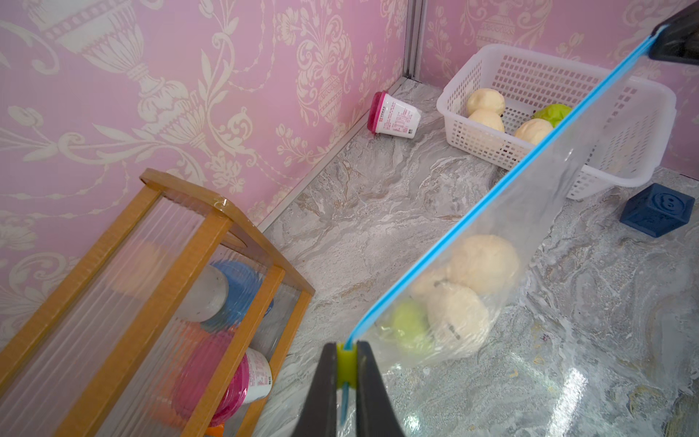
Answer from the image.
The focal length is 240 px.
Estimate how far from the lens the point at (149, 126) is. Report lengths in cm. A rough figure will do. Approx. 32 cm
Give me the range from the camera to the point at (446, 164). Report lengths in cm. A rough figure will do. Approx. 56 cm
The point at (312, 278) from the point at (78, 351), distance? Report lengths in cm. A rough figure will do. Approx. 33 cm
